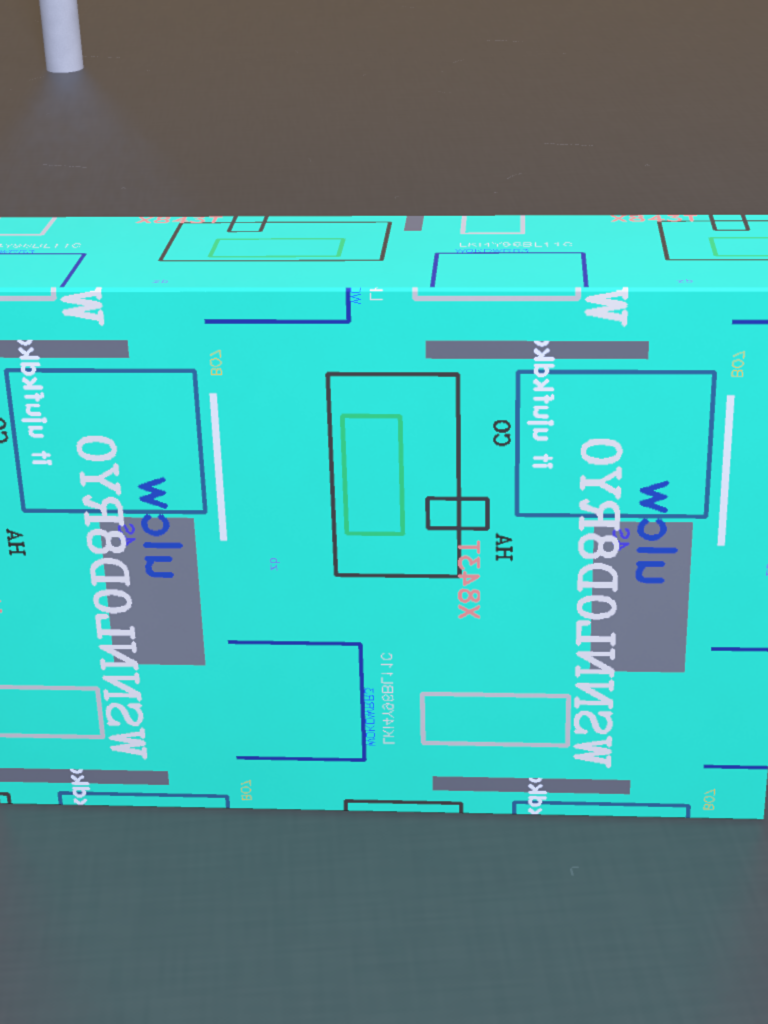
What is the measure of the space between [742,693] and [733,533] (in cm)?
4.9

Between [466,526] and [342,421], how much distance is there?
4.3 centimetres

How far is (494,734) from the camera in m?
0.498

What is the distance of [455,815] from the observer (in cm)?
51.1

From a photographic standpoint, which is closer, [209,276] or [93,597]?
[209,276]

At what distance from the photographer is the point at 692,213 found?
101.5cm

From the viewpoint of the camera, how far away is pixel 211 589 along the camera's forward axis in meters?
0.484

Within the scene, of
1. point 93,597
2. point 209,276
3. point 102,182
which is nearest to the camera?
point 209,276

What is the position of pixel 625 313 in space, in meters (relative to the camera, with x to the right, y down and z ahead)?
(0.059, -0.048, 0.442)

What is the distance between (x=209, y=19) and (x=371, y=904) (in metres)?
1.199

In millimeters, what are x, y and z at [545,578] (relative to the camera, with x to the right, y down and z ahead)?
(42, 17, 476)

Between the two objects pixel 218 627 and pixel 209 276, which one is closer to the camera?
pixel 209 276

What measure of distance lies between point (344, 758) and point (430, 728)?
0.026 m

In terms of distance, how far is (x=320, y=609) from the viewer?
48.5 centimetres

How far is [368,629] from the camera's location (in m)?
0.486

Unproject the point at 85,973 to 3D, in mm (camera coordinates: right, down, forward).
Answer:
(-75, 116, 455)

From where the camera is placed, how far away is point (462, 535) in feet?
1.548

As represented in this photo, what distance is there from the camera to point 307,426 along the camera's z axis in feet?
1.513

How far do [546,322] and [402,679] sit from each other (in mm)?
110

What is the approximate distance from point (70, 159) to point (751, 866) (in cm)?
79.4

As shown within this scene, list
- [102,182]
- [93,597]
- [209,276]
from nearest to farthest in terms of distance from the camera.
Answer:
[209,276] → [93,597] → [102,182]

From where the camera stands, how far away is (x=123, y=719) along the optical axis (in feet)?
1.656
